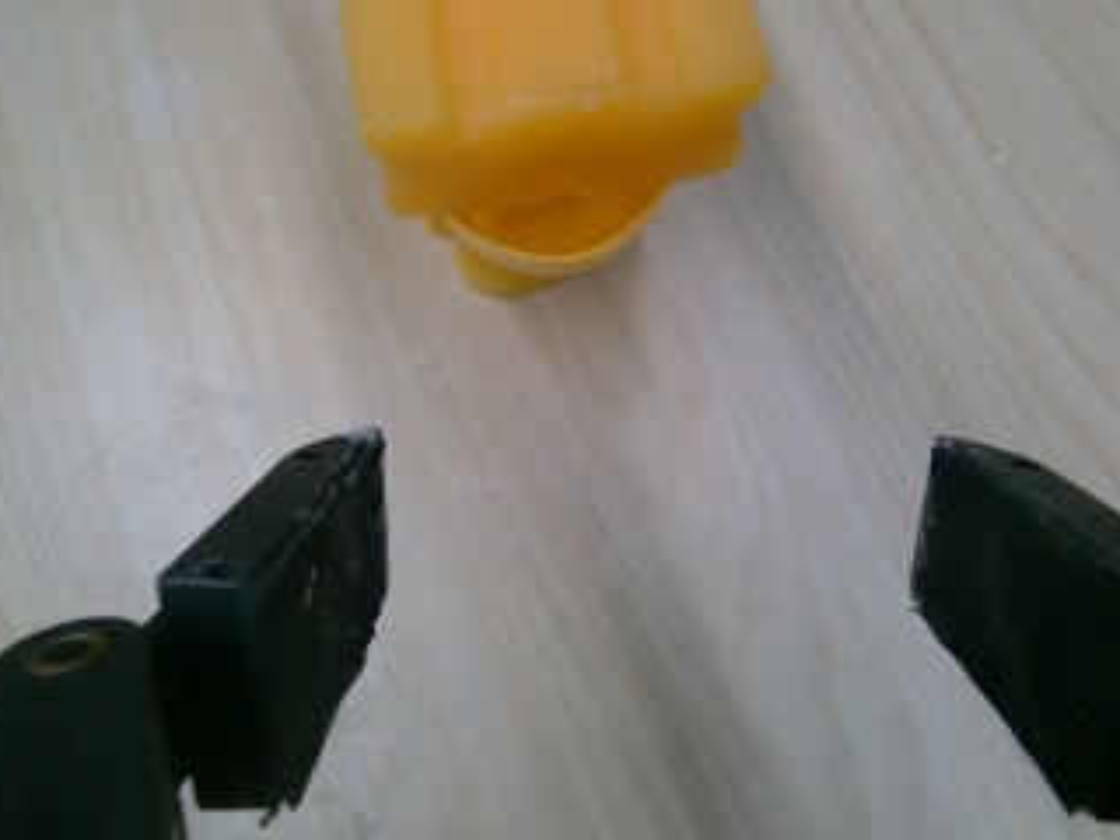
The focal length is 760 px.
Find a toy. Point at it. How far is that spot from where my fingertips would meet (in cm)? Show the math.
Where the fingertips would meet: pixel (636, 463), depth ≈ 11.2 cm
Toy: pixel (554, 124), depth ≈ 12.8 cm
Forward = object depth - fingertip depth = 12.8 - 11.2 = 1.6 cm
Right of the fingertips ≈ -1.2 cm
Down from the fingertips ≈ -5.6 cm
Total distance = sqrt(forward^2 + right^2 + down^2) = sqrt(1.6^2 + (-1.2)^2 + (-5.6)^2) = 5.9 cm
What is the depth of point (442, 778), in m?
0.178
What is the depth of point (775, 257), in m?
0.213
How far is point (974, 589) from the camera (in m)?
0.087
